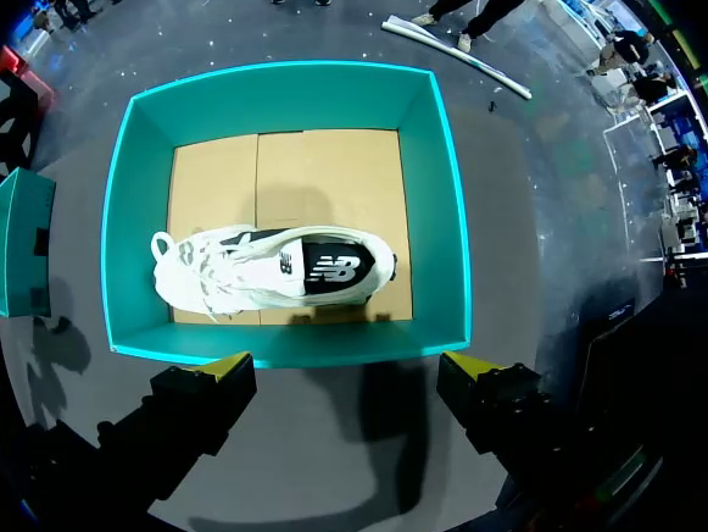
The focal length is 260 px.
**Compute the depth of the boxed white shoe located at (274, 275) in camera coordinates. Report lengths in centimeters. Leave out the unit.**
23.5

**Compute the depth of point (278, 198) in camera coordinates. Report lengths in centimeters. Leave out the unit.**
33.3

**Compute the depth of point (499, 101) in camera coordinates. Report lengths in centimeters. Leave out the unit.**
133.5

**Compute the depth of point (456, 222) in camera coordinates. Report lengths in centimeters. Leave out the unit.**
23.0

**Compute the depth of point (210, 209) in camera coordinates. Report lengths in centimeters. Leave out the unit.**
31.7

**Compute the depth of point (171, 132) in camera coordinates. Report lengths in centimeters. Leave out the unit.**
26.7

